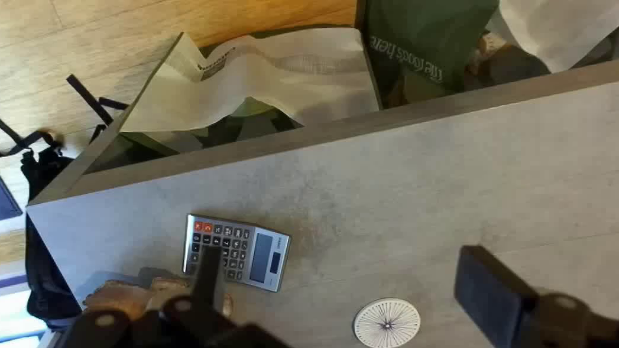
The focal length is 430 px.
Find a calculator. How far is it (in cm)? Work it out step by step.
Pixel: (252, 244)
Opposite edges: (185, 242), (285, 262)
Size in the image = √((285 - 185)² + (262 - 242)²) = 102 px
Physical size ≈ 14.4 cm
Distance from the camera = focal length × physical size / size in the image = 430 × 14.4 / 102 = 60.7 cm
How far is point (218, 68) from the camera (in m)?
1.04
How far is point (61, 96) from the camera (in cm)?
130.4
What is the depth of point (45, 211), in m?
0.60
